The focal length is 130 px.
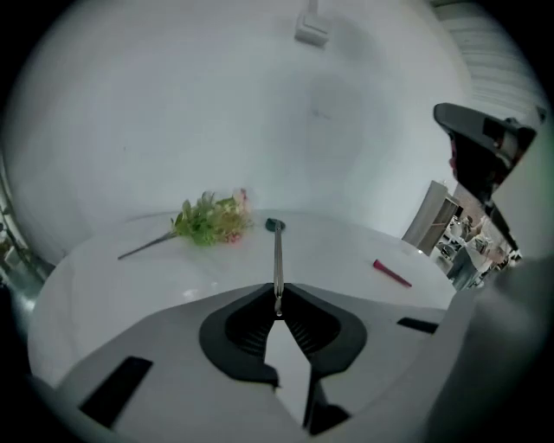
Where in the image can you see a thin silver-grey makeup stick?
(277, 260)

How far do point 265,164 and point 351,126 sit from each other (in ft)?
0.970

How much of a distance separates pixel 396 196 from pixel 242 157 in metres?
0.730

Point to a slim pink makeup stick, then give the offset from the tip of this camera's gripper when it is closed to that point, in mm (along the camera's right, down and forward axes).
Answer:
(391, 272), offset (269, 73, 133)

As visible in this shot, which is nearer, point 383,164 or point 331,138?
point 331,138

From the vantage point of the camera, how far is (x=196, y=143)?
27.7cm

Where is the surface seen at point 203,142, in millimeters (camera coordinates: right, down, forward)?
(-188, -203, 281)

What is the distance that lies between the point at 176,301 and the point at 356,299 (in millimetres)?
299

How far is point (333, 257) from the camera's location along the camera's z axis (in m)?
0.282

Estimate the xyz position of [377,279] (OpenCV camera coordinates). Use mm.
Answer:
(225, 130, 235)

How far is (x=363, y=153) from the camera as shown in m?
0.376

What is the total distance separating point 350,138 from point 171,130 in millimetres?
512

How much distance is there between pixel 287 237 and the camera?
0.322 meters

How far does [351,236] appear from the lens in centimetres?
36.4

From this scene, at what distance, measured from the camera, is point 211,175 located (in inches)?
13.08

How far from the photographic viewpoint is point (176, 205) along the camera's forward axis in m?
0.353

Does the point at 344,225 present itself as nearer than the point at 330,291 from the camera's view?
No

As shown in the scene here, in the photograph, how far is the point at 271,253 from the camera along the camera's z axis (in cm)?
27.0

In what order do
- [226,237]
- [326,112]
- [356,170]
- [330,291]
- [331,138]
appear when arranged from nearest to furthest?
[330,291] → [226,237] → [326,112] → [331,138] → [356,170]
